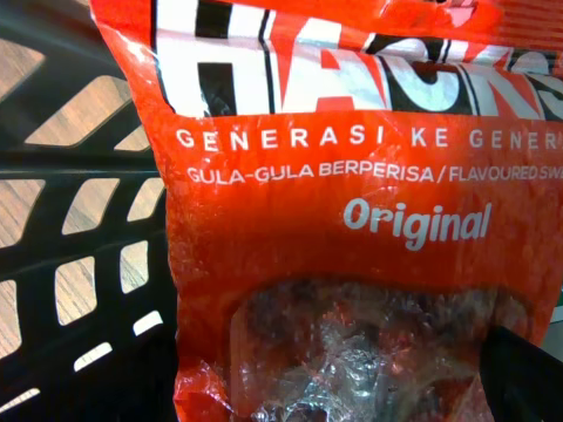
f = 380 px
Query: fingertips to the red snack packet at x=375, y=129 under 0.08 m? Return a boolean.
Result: true
